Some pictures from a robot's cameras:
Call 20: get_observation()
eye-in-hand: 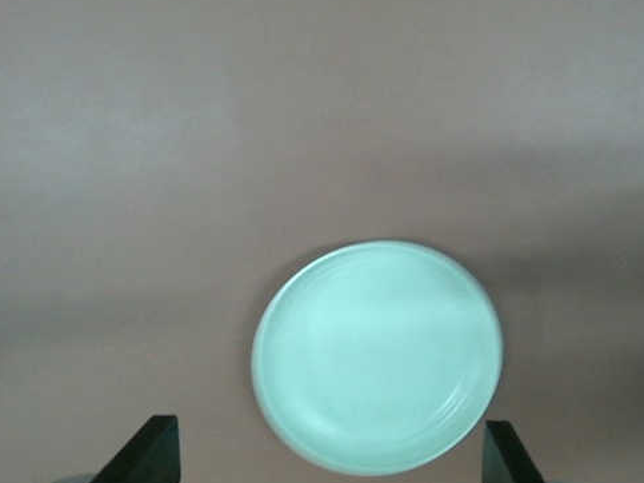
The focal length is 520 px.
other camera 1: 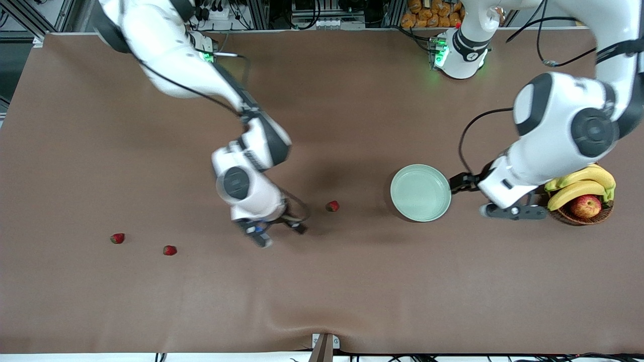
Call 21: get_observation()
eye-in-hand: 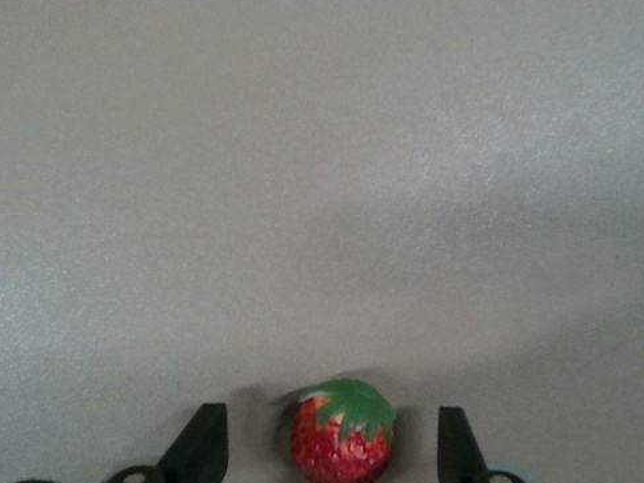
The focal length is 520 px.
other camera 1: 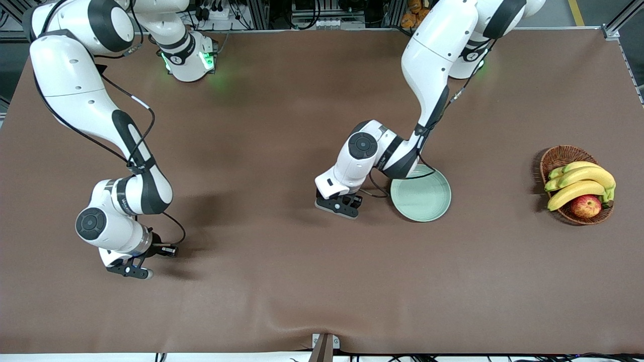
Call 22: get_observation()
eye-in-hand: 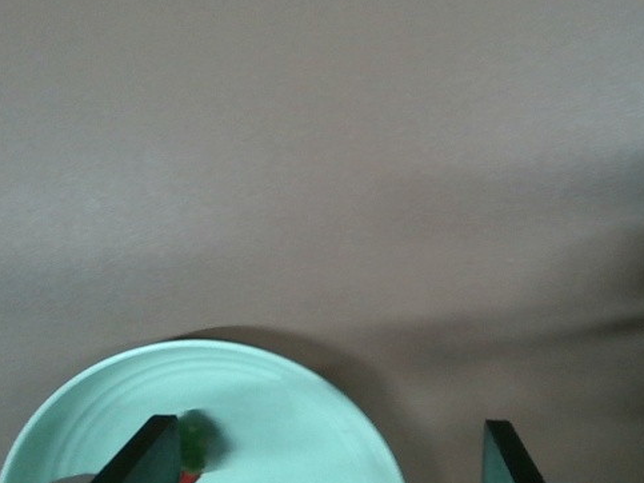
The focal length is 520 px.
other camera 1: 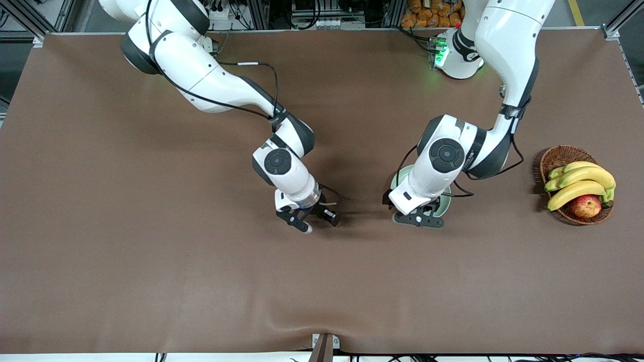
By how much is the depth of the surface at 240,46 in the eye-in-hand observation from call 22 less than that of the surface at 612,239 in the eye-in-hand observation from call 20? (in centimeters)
17.0
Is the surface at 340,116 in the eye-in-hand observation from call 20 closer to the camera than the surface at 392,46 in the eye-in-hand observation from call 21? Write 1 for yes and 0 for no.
0
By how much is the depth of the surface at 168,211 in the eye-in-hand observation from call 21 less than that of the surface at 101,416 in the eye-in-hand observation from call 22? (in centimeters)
9.2
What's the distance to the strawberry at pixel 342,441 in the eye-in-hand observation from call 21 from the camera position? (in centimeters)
14.2
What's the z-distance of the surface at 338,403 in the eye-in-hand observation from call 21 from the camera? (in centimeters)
14.6
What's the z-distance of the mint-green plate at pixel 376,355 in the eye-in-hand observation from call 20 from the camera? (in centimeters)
43.3
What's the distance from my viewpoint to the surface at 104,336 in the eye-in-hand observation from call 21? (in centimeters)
16.6
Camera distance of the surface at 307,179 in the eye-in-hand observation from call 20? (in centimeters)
41.1
